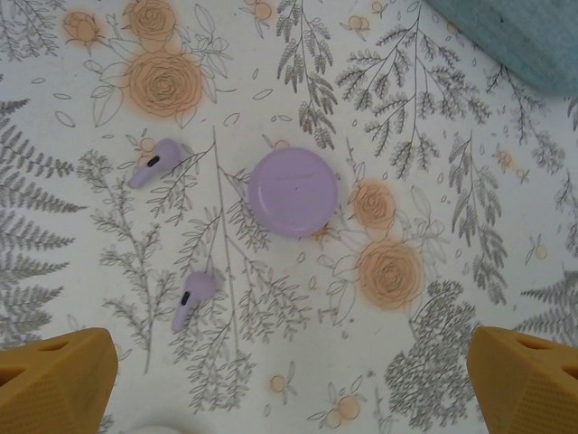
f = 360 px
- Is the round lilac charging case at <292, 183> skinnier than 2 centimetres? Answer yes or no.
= no
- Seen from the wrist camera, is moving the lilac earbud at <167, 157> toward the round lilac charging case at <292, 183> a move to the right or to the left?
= right
